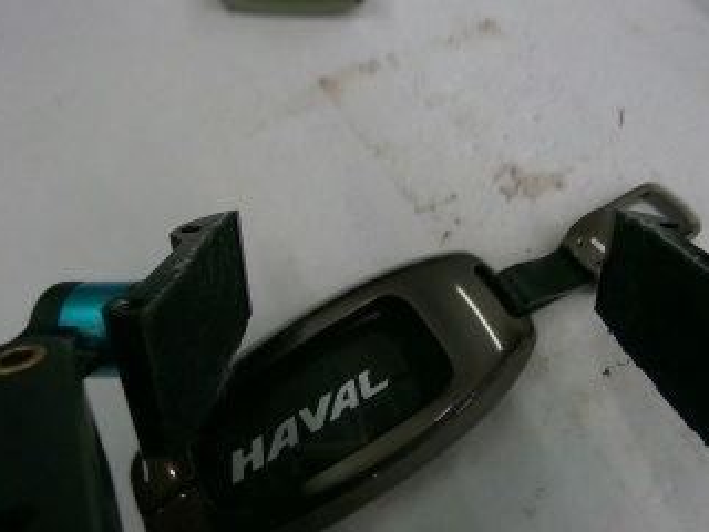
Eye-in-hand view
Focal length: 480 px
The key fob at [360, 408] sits 4 inches from the camera.
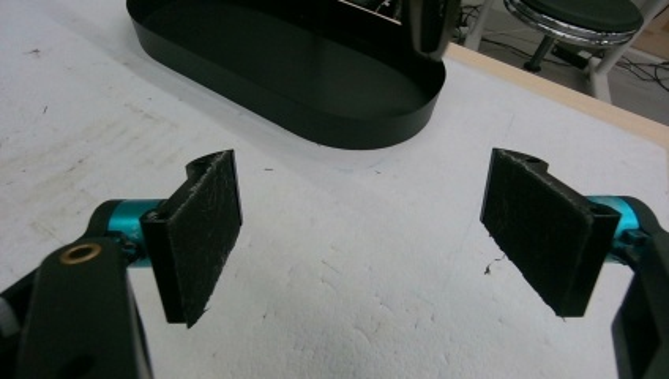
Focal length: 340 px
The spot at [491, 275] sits 8 inches from the camera.
